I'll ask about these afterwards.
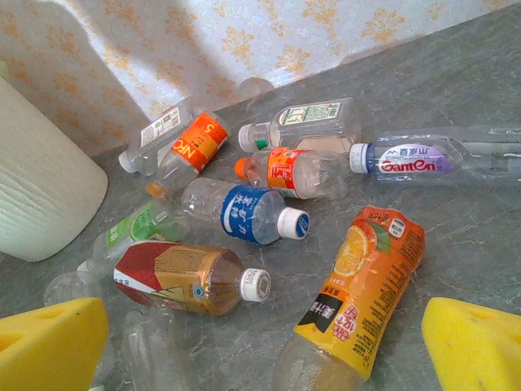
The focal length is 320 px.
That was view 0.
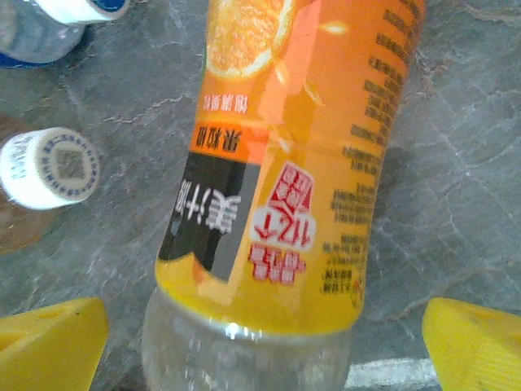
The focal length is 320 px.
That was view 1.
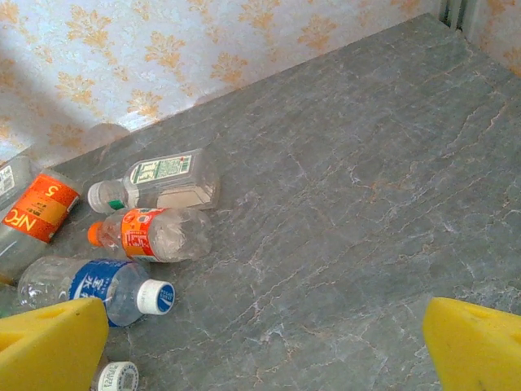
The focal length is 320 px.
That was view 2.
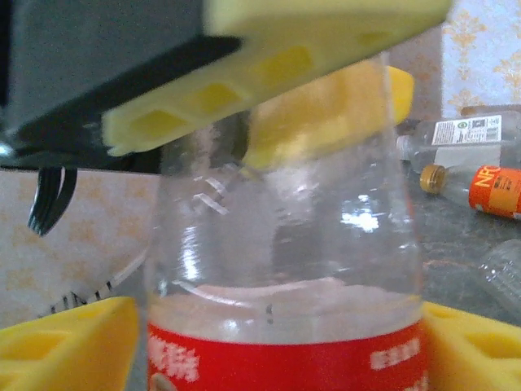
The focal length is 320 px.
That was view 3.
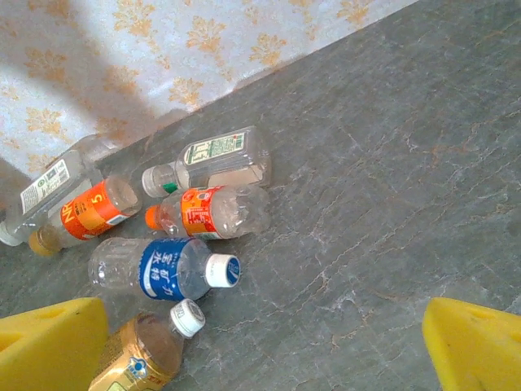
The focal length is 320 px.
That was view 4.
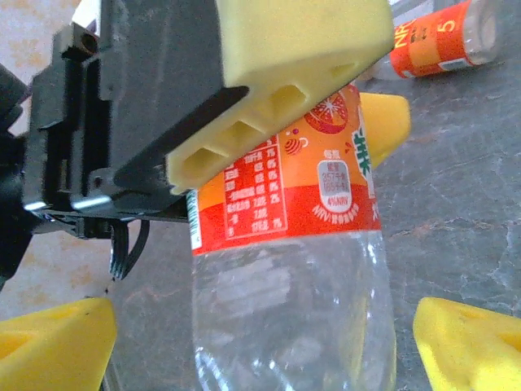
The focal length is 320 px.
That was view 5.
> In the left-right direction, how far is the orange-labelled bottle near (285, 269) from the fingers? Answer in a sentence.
It comes to 0.005 m to the right.
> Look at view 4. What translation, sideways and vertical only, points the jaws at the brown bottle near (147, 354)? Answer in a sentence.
Move the gripper 0.095 m to the left and 0.160 m down.
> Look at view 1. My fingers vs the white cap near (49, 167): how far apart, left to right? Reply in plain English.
Roughly 0.077 m to the left for the white cap near (49, 167).
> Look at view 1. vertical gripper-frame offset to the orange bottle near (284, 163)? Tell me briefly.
About 0.048 m up.
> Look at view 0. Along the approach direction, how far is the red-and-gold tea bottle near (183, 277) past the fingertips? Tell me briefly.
0.175 m along the approach axis.
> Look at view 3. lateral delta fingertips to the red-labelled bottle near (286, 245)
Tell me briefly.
0.004 m to the right, more or less.
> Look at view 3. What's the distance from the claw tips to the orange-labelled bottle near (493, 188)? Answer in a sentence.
I'd put it at 0.394 m.
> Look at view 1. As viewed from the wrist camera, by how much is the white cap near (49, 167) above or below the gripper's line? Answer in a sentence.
It's 0.031 m up.
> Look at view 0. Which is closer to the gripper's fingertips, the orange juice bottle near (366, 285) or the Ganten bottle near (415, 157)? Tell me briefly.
Nearer: the orange juice bottle
